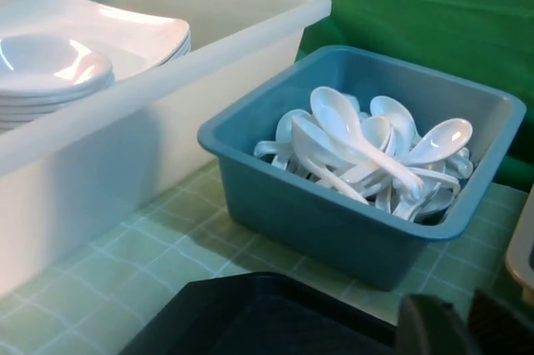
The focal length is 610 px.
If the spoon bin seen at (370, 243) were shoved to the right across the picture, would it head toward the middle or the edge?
the edge
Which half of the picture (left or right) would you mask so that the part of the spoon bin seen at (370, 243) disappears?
right
